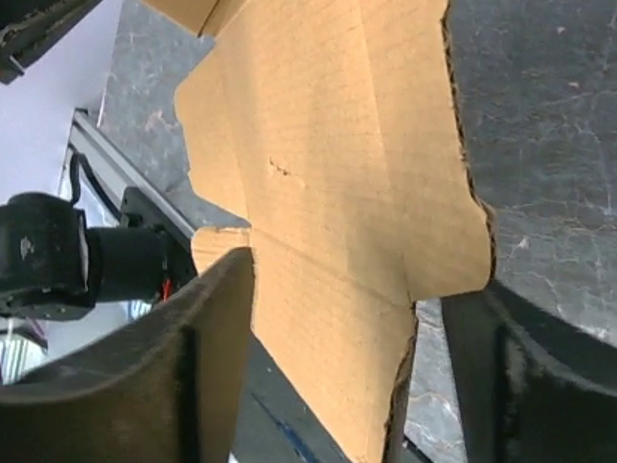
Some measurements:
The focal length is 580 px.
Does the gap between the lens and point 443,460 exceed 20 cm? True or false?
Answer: true
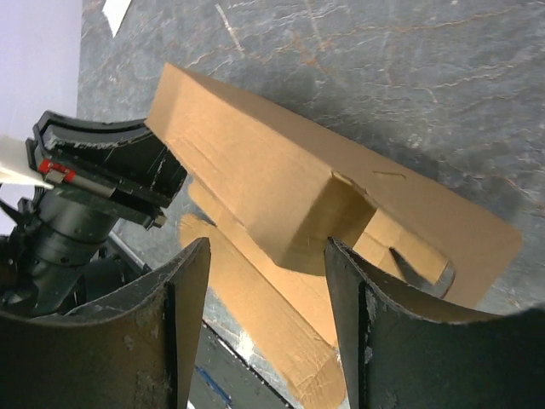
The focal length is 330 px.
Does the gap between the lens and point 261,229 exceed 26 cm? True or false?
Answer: false
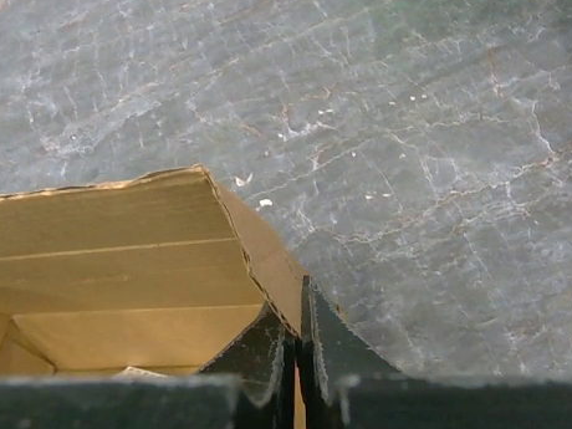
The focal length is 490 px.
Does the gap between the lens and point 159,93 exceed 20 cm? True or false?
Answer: true
